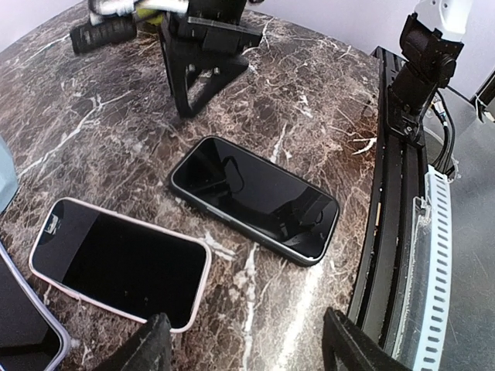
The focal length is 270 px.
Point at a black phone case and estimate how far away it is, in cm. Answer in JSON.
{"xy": [233, 223], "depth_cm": 22.0}
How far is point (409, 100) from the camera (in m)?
0.335
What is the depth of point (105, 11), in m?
0.143
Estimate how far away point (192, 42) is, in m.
0.172
